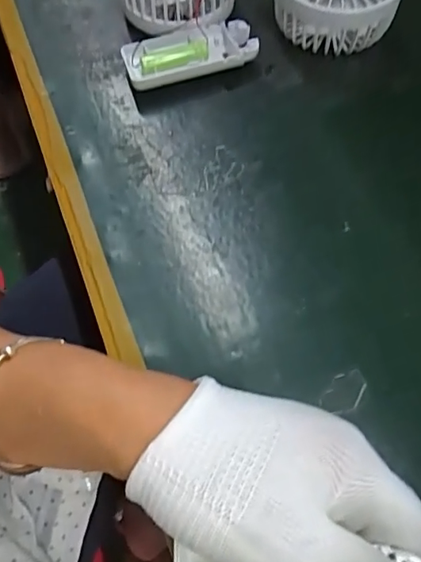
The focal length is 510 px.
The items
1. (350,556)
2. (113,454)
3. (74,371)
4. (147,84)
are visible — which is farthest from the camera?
(147,84)

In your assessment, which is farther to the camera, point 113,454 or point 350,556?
point 113,454

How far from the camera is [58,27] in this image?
0.401m

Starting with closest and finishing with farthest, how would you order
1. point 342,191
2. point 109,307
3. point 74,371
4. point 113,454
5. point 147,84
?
point 113,454 < point 74,371 < point 109,307 < point 342,191 < point 147,84

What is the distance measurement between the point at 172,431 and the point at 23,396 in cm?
7.5

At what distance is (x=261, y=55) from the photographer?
0.371 meters

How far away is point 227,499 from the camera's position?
6.66 inches

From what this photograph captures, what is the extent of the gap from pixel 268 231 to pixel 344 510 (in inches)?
6.66

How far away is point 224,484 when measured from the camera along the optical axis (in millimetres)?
171

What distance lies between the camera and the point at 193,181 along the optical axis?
327mm

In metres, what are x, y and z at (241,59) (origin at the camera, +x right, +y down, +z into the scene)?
(0.022, -0.157, 0.361)

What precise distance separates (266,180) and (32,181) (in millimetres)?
984

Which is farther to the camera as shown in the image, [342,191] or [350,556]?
[342,191]

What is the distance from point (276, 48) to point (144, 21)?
3.94 inches

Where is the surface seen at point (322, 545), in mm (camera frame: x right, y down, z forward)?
(36, 85, 166)

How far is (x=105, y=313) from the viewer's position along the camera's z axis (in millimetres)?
284

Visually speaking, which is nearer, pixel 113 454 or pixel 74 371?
pixel 113 454

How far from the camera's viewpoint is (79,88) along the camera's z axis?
1.220ft

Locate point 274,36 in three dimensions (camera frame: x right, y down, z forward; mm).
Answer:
(49, -186, 384)

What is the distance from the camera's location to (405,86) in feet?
1.135

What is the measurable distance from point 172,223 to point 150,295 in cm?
4.9

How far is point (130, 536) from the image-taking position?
0.611 meters

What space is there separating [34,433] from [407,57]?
0.342m
